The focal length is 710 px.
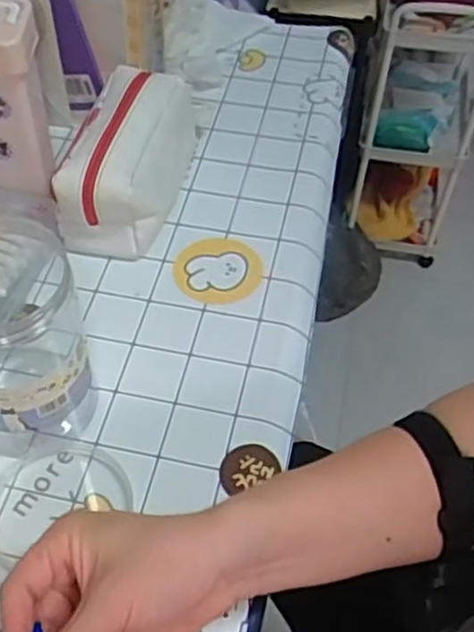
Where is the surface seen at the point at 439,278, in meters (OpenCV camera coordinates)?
(0.487, -0.087, 1.778)

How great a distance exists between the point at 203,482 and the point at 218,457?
2.3 centimetres

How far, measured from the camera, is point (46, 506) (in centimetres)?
49.9

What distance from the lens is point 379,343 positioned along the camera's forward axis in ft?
5.582

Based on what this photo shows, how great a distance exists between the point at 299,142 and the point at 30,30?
0.305 metres

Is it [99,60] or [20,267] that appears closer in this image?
[20,267]

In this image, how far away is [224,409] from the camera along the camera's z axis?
22.17 inches

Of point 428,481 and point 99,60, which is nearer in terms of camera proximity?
point 428,481

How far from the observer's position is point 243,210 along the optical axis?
72.0cm

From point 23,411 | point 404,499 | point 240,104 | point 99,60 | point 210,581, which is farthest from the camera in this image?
point 240,104

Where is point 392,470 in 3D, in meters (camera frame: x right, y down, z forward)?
(0.090, 0.091, 0.419)

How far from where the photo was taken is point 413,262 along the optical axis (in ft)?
5.804

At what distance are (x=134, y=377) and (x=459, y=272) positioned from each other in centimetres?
138.3

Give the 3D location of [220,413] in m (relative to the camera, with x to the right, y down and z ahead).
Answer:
(-0.013, 0.078, 0.561)

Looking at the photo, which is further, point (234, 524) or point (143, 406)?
point (143, 406)

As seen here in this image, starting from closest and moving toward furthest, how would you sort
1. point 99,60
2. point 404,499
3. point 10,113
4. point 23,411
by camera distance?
point 404,499 → point 23,411 → point 10,113 → point 99,60

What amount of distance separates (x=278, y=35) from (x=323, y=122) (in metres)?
0.177

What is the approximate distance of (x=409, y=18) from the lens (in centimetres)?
136.6

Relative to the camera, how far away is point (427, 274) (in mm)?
1771

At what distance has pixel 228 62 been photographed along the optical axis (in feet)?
2.920

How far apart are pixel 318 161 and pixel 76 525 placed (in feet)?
1.684

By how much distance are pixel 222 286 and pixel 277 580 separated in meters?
0.306

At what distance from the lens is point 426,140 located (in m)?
1.547
